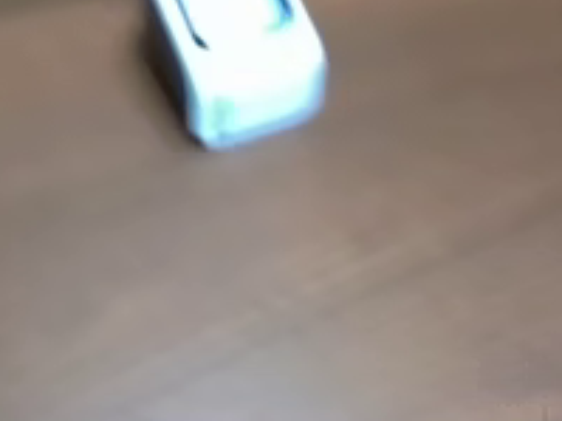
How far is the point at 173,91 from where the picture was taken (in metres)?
0.625

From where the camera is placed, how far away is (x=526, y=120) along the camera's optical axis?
0.658 meters

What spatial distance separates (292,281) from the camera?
556 millimetres

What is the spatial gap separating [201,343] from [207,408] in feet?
0.123

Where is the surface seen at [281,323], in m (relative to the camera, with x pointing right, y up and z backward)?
(-0.002, -0.063, -0.539)

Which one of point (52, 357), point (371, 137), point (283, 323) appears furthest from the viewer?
point (371, 137)

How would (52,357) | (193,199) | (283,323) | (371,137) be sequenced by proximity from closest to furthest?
(52,357), (283,323), (193,199), (371,137)

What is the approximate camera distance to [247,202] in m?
0.582

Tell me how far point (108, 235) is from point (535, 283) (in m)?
0.253

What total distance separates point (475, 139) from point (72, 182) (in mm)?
269

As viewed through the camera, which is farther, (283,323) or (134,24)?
(134,24)

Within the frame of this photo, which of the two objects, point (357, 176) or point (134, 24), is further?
point (134, 24)

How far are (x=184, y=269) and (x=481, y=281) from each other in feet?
0.574

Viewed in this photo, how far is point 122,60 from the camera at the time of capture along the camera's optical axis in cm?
63.3

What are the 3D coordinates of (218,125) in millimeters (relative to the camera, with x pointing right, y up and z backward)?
(-40, 54, -583)

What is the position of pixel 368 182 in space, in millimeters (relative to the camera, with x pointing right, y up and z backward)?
(53, 19, -606)

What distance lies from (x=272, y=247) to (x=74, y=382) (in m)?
0.145

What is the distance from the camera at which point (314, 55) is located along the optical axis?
23.00 inches

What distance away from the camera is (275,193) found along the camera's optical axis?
0.590m

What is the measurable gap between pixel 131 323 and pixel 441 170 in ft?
0.755

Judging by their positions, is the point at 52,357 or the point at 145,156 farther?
the point at 145,156

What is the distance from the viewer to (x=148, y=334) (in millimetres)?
520

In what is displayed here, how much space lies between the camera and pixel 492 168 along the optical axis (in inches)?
24.75
